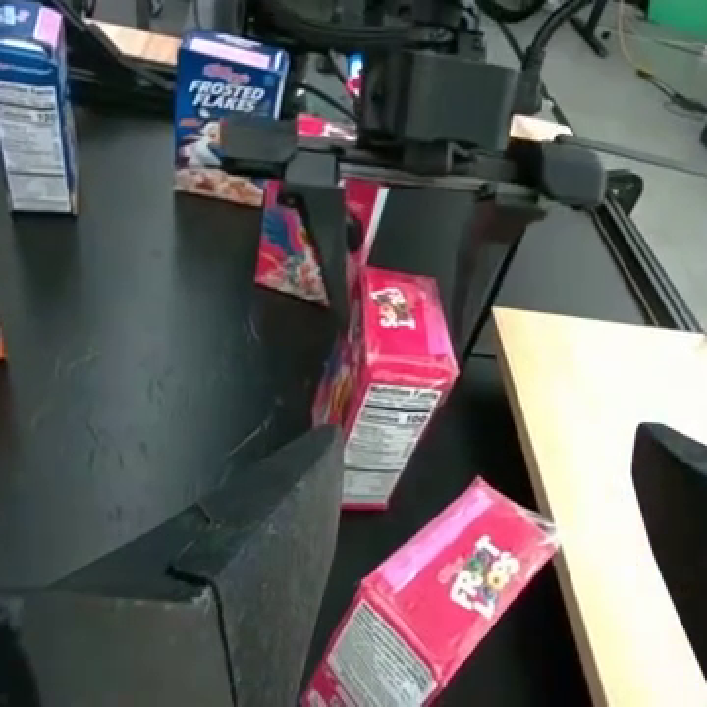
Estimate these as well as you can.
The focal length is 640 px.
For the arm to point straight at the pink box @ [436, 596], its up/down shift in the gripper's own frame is 0.096 metres down.
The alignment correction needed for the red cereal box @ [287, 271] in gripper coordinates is 0.126 metres to the left and 0.055 metres down.
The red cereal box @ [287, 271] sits 0.386 metres from the gripper's fingertips.
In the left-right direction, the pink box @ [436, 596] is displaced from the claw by 0.013 metres to the left.
